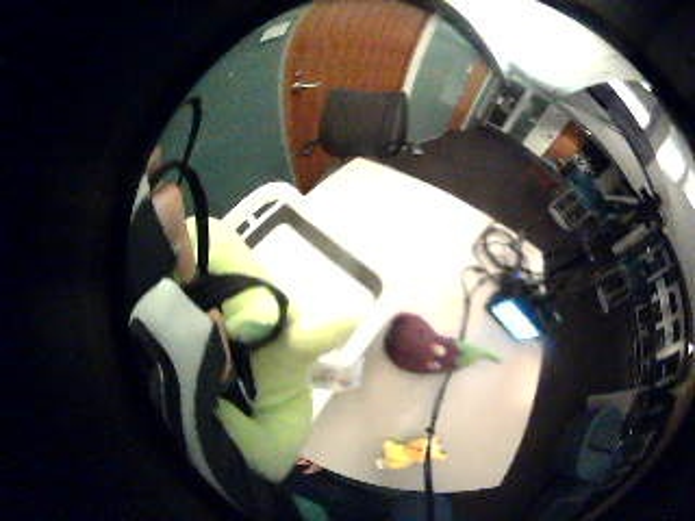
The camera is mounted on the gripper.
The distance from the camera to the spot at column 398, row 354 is 271 millimeters.
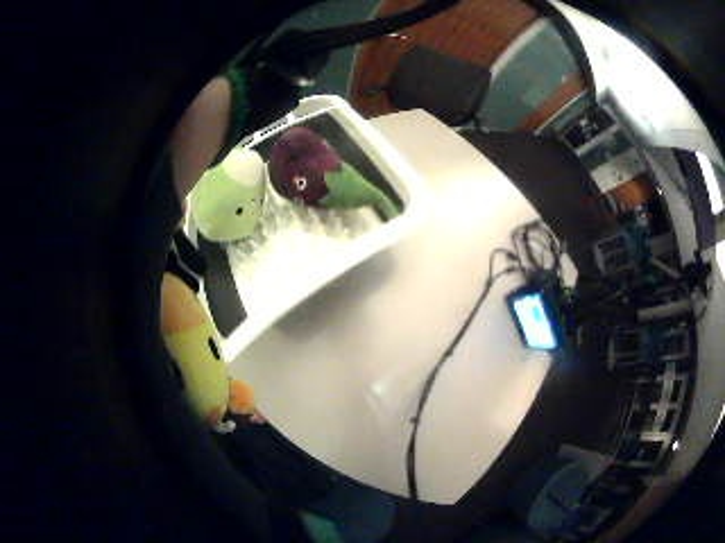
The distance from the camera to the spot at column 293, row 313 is 213 millimeters.
